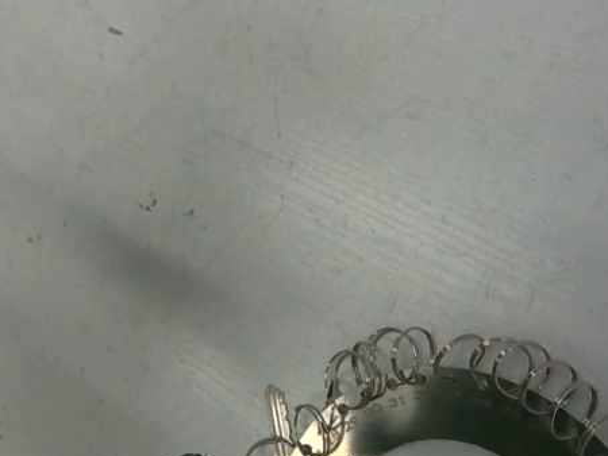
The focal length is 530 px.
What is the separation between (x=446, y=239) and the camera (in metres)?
0.215

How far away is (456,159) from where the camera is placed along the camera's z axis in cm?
21.6

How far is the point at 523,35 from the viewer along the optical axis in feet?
0.687

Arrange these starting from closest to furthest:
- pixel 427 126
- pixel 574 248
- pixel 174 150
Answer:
1. pixel 574 248
2. pixel 427 126
3. pixel 174 150

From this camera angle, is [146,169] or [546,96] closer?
[546,96]

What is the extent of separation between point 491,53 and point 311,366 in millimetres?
150

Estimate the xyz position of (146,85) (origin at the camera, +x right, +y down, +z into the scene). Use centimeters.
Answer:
(-8.6, -7.8, 28.3)

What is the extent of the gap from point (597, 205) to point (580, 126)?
0.099 feet

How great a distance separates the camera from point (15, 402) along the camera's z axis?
302mm

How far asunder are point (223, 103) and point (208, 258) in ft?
0.255

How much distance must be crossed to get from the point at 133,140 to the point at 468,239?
180 mm

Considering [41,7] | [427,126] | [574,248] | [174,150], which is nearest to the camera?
[574,248]

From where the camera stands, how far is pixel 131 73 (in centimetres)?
28.8

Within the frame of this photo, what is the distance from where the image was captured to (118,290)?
279 millimetres

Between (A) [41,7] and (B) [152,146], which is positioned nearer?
(B) [152,146]

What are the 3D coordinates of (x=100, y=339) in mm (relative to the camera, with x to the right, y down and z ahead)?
(-109, 60, 281)

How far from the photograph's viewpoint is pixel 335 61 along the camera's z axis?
0.240 m

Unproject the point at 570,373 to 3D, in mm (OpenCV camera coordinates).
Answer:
(95, 52, 195)

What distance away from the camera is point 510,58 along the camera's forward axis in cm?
21.1

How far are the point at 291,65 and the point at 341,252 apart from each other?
0.092m

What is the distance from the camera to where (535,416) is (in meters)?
0.198

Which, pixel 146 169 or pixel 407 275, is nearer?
pixel 407 275

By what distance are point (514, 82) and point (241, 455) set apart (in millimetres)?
198
